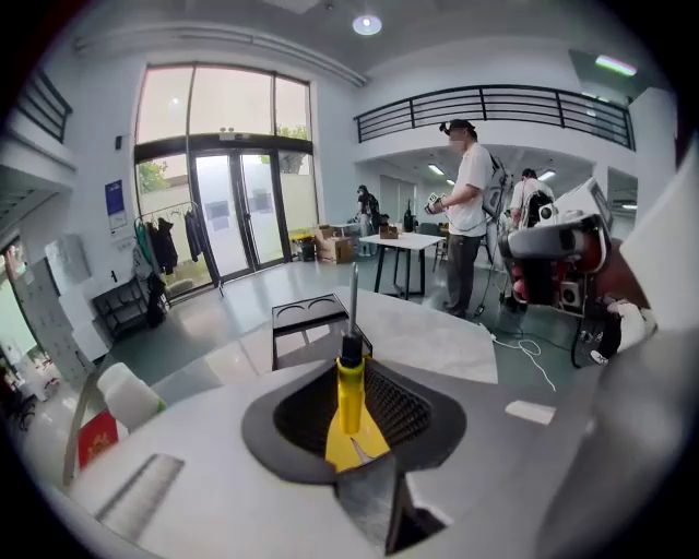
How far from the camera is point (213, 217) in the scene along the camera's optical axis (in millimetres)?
2294

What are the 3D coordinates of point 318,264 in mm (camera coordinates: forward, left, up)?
(3387, 634, 293)

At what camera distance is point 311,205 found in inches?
143.99

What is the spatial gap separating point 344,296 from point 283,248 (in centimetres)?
317.5

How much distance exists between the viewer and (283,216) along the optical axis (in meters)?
3.222

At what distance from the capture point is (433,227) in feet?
8.405

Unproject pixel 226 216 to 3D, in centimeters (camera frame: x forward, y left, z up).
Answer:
(245.6, 218.5, 111.4)

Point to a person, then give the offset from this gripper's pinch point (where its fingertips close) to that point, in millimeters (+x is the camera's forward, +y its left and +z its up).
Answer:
(470, 209), offset (909, -900, 577)

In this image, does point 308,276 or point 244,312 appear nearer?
point 244,312

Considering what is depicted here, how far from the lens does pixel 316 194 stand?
3.640 m

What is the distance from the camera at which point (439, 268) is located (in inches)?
114.51

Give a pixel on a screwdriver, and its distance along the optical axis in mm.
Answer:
(350, 403), 111 mm

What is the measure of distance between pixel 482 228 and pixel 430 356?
47.83 inches

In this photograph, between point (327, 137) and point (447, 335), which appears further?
point (327, 137)

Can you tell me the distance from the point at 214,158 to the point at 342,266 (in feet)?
10.183

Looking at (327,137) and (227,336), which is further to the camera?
(327,137)

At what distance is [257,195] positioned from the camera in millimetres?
2754

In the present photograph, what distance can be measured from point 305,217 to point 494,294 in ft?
12.775

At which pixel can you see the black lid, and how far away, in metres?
[311, 322], 0.414 metres

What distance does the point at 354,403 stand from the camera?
0.111 metres
